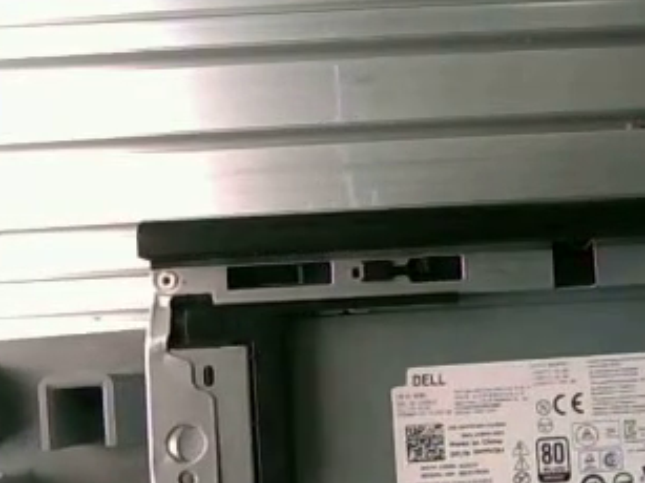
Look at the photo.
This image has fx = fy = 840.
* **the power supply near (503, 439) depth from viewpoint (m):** 0.214
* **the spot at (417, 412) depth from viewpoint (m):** 0.218
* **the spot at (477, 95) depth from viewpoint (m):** 0.389
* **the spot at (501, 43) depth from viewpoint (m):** 0.392
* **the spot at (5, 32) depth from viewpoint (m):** 0.421
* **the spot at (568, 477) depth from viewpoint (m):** 0.210
